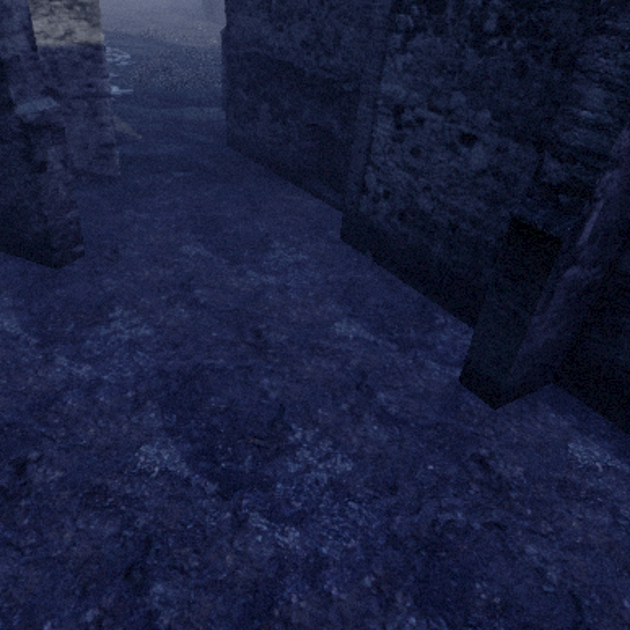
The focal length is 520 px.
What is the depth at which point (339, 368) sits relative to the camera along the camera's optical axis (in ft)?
21.9

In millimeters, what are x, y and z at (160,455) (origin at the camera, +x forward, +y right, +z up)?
(5176, -1592, -1449)

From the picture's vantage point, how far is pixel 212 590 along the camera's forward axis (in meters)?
4.05

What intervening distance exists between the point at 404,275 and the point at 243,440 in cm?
444

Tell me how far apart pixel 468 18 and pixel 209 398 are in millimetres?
5584

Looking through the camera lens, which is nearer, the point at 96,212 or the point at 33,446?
the point at 33,446

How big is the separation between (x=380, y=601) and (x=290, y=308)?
448 centimetres

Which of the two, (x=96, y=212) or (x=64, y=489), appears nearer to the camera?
(x=64, y=489)

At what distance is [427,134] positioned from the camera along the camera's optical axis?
7.71m

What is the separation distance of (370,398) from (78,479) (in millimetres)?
3321

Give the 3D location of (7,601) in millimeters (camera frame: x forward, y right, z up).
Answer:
(3788, -2401, -2238)

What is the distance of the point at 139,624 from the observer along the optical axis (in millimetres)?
3759

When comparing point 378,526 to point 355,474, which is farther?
point 355,474

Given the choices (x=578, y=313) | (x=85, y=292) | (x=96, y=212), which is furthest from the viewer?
(x=96, y=212)

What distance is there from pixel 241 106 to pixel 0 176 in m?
6.96

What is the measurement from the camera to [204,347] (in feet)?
22.2

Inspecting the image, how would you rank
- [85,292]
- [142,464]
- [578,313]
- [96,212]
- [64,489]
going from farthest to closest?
1. [96,212]
2. [85,292]
3. [578,313]
4. [142,464]
5. [64,489]

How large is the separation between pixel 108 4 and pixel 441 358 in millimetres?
49010

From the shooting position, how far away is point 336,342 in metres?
7.15

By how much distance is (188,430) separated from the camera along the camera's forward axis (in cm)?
550

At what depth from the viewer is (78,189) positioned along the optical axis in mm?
10858

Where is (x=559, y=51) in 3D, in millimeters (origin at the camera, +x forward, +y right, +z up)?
(5963, 2602, 2794)

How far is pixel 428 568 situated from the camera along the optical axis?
4425mm
